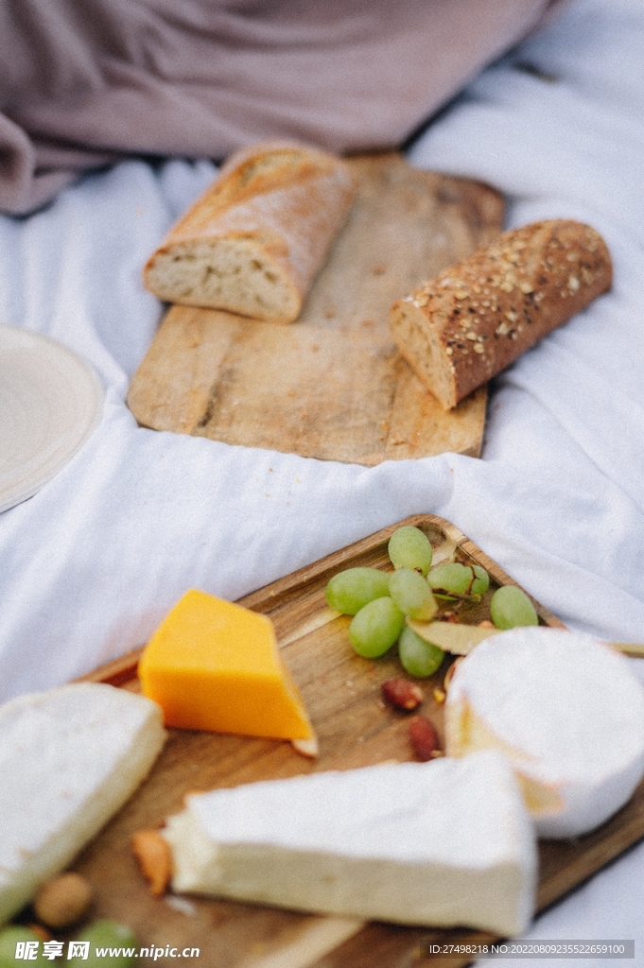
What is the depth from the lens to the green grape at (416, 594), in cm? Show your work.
Opposite edges: (395, 570), (430, 620)
Actual span across the line of sight ≈ 2.5 cm
Span in pixels = √((430 - 395)² + (620 - 570)²) = 61 px
Focal length ≈ 1510 px
Distance = focal length × actual span / span in pixels = 1510 × 2.5 / 61 = 61.9 cm
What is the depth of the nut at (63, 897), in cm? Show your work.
Opposite edges: (33, 900), (92, 900)
Actual span across the line of sight ≈ 2.1 cm
Span in pixels = 92 - 33 = 59 px
Distance = focal length × actual span / span in pixels = 1510 × 2.1 / 59 = 53.7 cm
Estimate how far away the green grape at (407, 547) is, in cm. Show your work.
Opposite edges: (410, 525), (410, 569)
Actual span across the line of sight ≈ 1.9 cm
Span in pixels = 569 - 525 = 44 px
Distance = focal length × actual span / span in pixels = 1510 × 1.9 / 44 = 65.2 cm
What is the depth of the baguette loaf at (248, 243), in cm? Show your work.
Opposite edges: (292, 142), (211, 307)
Actual span across the line of sight ≈ 9.8 cm
Span in pixels = √((292 - 211)² + (307 - 142)²) = 184 px
Distance = focal length × actual span / span in pixels = 1510 × 9.8 / 184 = 80.4 cm
